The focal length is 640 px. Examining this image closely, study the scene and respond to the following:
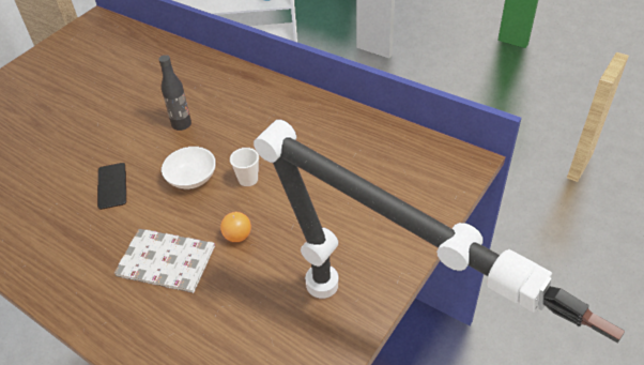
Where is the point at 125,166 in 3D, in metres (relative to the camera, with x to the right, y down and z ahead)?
(-0.536, -0.044, 1.703)

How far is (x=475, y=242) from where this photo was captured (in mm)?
1079

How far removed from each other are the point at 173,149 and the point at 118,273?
42.9cm

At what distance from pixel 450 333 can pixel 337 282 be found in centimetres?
100.9

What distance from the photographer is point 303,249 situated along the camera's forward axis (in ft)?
4.29

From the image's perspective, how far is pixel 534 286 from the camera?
100.1cm

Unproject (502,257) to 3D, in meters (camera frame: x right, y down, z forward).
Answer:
(0.283, 0.118, 1.033)

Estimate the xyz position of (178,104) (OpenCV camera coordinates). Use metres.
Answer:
(-0.397, -0.216, 1.731)

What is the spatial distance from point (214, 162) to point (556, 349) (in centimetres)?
135.3

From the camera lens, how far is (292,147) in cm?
114.1

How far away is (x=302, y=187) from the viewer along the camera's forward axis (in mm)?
1216

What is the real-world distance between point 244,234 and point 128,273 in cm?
28.2

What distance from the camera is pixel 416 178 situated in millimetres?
1633

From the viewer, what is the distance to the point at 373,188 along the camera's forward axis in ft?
3.65

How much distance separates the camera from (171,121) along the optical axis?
178.1 centimetres

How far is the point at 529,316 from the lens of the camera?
2301 mm
